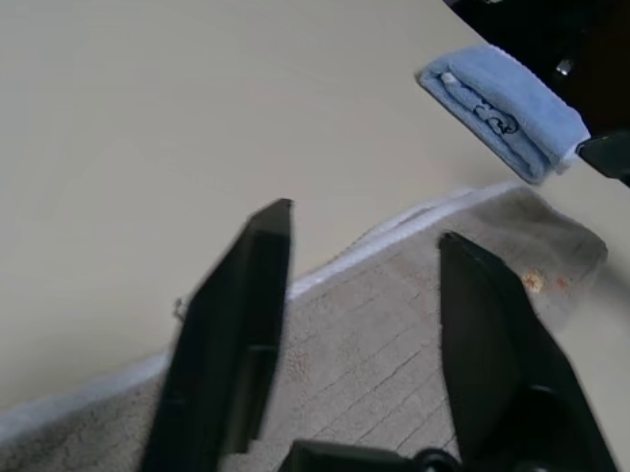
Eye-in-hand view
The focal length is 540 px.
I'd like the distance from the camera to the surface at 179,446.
around 66 mm
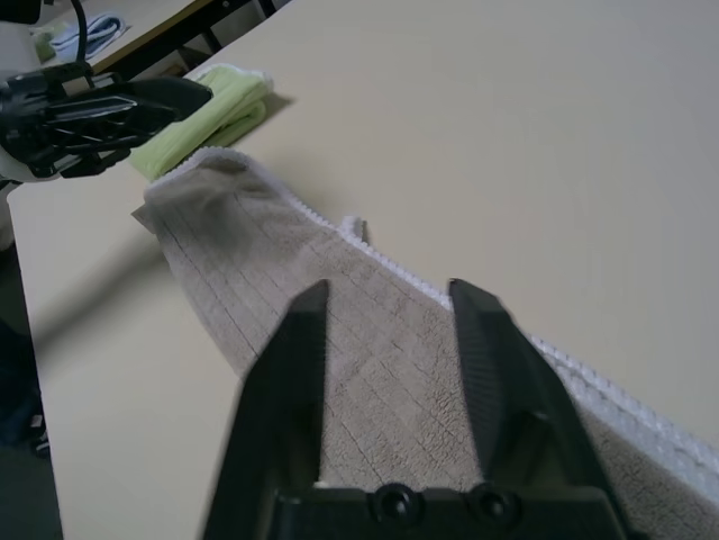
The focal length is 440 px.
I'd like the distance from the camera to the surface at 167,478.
around 260 mm
